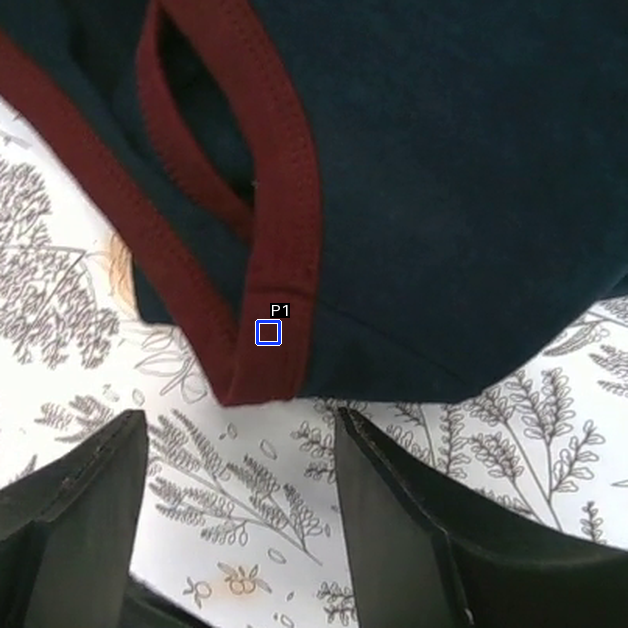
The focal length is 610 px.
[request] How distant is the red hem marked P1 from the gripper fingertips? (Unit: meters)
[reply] Approximately 0.024 metres.
